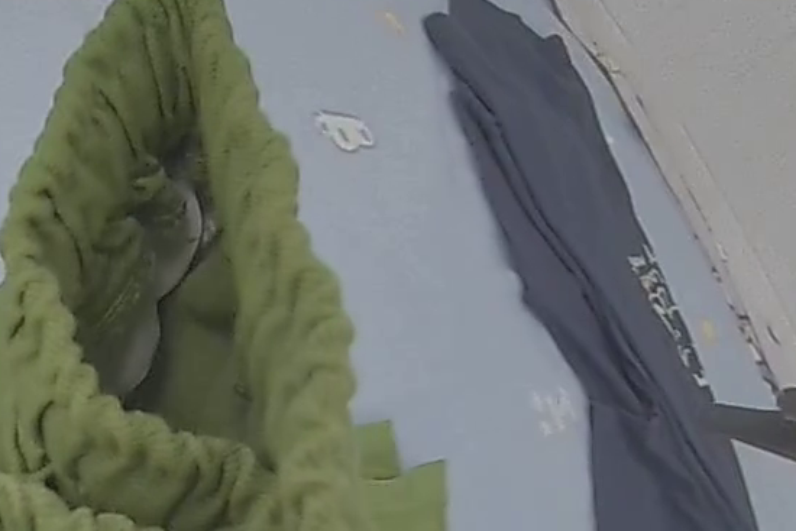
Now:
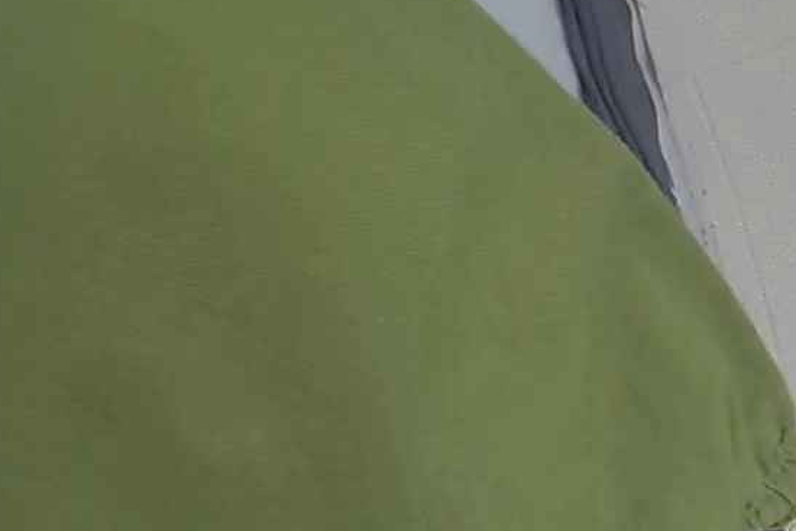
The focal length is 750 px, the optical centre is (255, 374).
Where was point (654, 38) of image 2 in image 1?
[634, 96]
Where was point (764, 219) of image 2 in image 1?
[773, 240]
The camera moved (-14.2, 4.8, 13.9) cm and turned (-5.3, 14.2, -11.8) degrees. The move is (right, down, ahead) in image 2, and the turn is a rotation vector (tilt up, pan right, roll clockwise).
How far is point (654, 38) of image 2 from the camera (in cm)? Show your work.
Same point in image 1: (634, 96)
Lens distortion: too large to triangulate
Depth by eye: about 81.1 cm
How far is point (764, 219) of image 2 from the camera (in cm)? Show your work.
Same point in image 1: (773, 240)
Lens distortion: too large to triangulate
Depth by eye: about 72.3 cm
